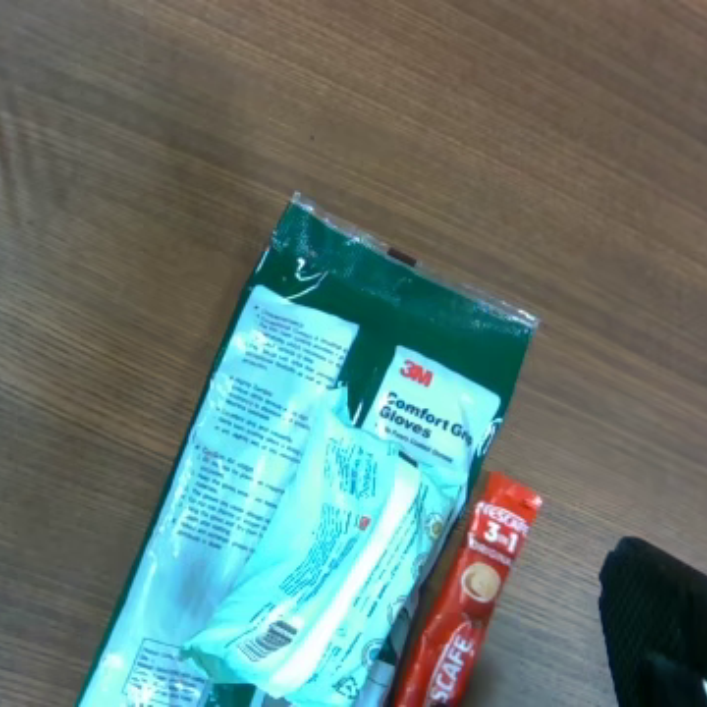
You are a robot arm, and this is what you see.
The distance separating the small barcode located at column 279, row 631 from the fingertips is 16.0 cm.
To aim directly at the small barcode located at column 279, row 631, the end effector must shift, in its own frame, down.
